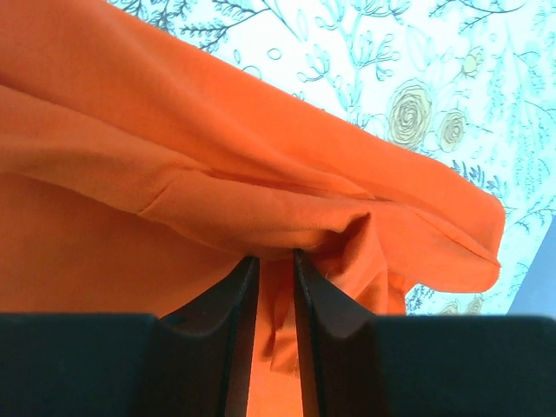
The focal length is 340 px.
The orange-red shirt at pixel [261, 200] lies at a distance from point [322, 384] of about 8.0cm.
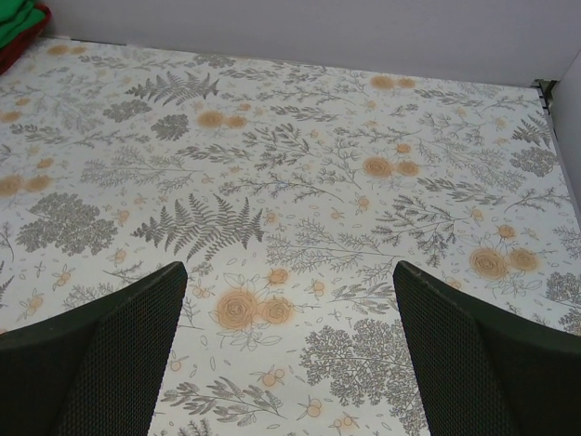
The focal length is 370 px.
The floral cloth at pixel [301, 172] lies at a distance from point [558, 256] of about 31.7cm.
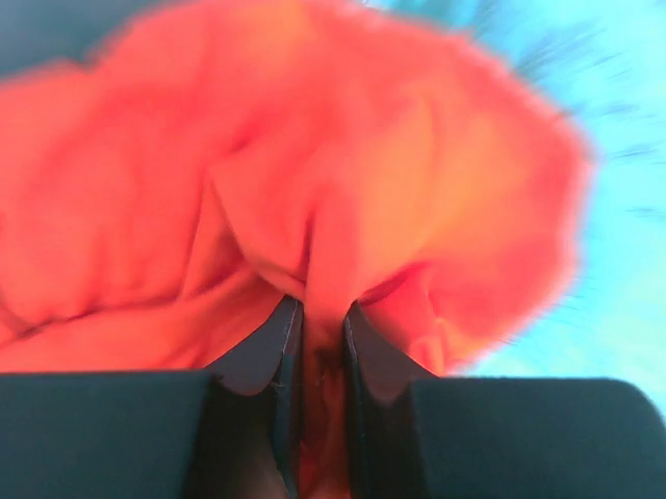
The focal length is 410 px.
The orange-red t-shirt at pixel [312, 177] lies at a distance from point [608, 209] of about 16.0cm.
